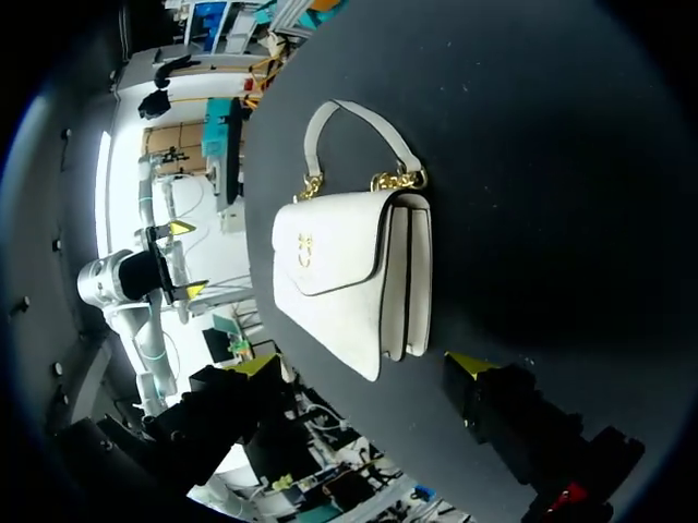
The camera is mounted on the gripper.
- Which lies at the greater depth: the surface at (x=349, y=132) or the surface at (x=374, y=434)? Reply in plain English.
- I think the surface at (x=374, y=434).
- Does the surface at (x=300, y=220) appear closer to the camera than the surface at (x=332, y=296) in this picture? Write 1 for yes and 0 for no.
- 0
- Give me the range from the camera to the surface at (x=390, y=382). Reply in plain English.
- I'd say 232 mm.
